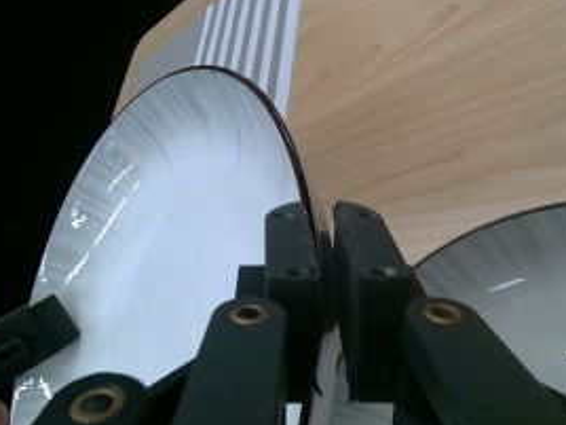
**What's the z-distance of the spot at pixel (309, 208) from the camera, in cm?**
About 9.8 centimetres.

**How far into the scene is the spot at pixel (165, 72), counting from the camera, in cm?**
About 52.9 centimetres.

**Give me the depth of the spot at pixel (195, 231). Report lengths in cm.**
About 18.2 centimetres.

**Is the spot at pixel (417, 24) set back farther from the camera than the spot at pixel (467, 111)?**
Yes.

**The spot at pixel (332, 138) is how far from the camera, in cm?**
About 28.5 centimetres.

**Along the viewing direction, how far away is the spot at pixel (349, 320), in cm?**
About 8.0 centimetres.

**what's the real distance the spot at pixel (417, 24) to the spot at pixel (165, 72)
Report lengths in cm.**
About 34.0 centimetres.

